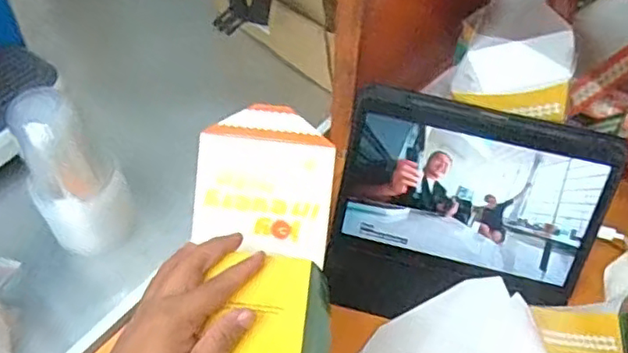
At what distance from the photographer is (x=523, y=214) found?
61.0cm

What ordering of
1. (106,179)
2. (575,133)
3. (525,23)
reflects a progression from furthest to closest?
(525,23), (106,179), (575,133)

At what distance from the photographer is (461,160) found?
60.5 cm

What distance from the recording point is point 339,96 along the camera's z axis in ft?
2.199

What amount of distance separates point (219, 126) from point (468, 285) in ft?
1.024

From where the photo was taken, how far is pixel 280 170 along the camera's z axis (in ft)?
1.639

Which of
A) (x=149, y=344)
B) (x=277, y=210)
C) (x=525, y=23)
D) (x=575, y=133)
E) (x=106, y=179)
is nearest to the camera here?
(x=149, y=344)

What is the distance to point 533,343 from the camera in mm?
589

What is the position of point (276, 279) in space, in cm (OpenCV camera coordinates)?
(-2.7, 7.6, 44.4)

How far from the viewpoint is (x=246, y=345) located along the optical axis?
41.6cm

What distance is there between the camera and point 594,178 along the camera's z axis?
0.583 meters

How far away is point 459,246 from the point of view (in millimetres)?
634

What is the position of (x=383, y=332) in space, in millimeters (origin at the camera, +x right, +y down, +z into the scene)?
(70, 158, 606)

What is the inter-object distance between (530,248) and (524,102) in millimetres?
148

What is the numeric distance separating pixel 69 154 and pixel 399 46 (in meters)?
0.394

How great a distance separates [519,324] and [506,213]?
11.2 centimetres

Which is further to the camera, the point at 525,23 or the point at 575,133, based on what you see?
the point at 525,23

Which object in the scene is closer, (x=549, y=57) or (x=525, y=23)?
(x=549, y=57)

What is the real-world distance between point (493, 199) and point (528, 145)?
62 millimetres

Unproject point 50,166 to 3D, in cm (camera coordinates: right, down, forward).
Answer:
(-24.6, -0.8, 58.2)

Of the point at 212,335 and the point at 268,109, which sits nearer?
the point at 212,335

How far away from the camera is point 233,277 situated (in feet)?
1.420

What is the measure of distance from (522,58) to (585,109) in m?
0.088
